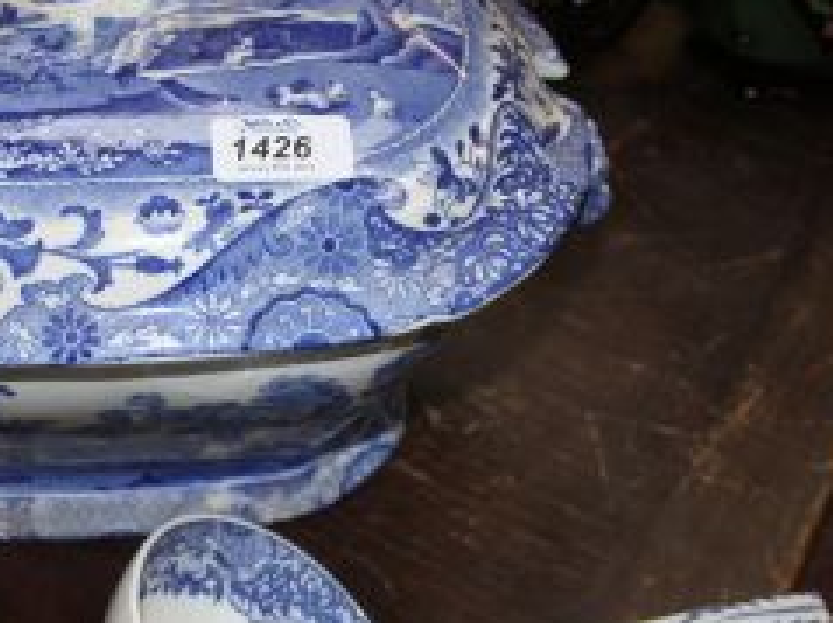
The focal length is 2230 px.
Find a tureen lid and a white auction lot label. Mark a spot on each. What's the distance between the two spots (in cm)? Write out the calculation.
Tureen lid: pixel (85, 138), depth ≈ 65.5 cm
White auction lot label: pixel (281, 148), depth ≈ 65.8 cm
Gap across the image ≈ 5.8 cm
Depth gap = 65.8 − 65.5 = 0.3 cm
Total distance = √(gap across the image² + depth gap²) = √(5.8² + 0.3²) = 5.8 cm
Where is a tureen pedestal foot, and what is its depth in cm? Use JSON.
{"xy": [103, 491], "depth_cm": 76.1}
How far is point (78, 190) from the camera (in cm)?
64.8
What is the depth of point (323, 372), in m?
0.684
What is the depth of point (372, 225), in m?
0.662
